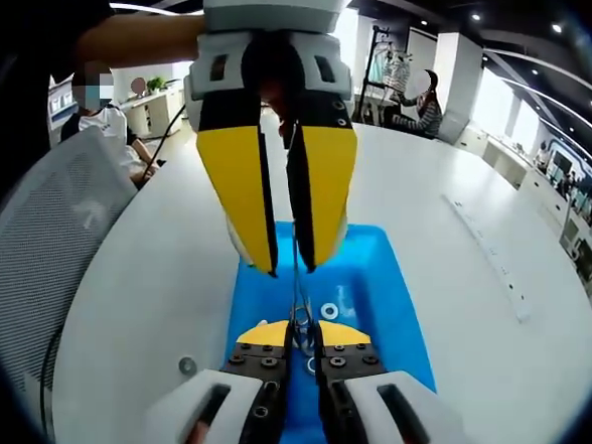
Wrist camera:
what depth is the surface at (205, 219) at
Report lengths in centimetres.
25.4cm.
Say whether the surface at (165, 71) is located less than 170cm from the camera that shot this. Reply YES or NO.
NO
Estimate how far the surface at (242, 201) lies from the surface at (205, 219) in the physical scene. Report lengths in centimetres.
About 21.5cm apart.
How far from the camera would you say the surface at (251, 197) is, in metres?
Roughly 0.063m from the viewpoint.
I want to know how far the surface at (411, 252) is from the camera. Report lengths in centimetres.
Estimated at 23.3cm.
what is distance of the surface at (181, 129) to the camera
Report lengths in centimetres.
It's roughly 295.5cm from the lens.
